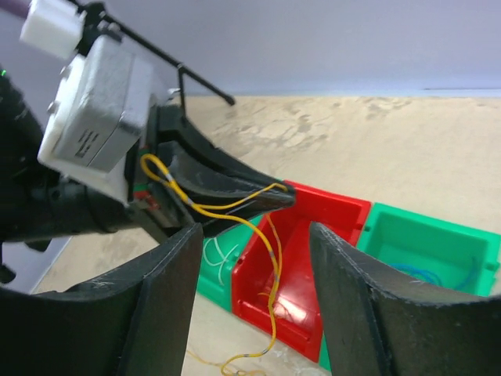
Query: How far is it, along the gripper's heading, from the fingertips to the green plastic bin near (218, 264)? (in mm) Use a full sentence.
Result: Along where the gripper points, the separation between its tips and the green plastic bin near (218, 264) is 133 mm.
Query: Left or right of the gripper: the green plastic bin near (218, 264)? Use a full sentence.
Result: From the hand's current position, the green plastic bin near (218, 264) is to the left.
